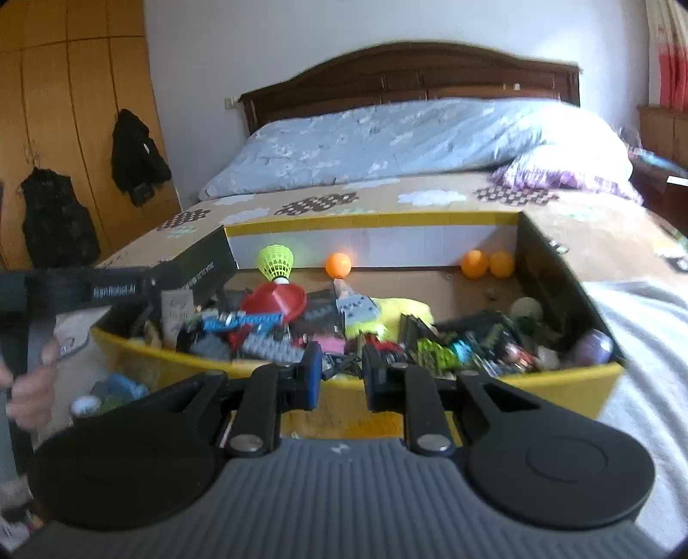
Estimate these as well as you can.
From the camera, how far is the surface at x=233, y=172 in meters?
The z-distance from the camera to the surface at x=233, y=172 is 1.40 m.
Out of the surface at x=213, y=44 and the surface at x=453, y=127, which is closer in?
Of the surface at x=213, y=44 and the surface at x=453, y=127, the camera is closer to the surface at x=453, y=127.
distance camera the surface at x=120, y=158
In meters, please.
The surface at x=120, y=158 has a depth from the camera of 1.84 m.
Camera-wise, the surface at x=519, y=341 or the surface at x=247, y=196, which is closer?
For the surface at x=519, y=341 versus the surface at x=247, y=196, closer to the camera is the surface at x=519, y=341.
Estimate how far from the lens the surface at x=311, y=428 is. In meters, please.
In this image, the depth of the surface at x=311, y=428 is roughly 0.23 m.
how far is it the surface at x=247, y=196 to the surface at x=519, y=341
In meters, please.
The distance of the surface at x=247, y=196 from the surface at x=519, y=341 is about 1.27 m.
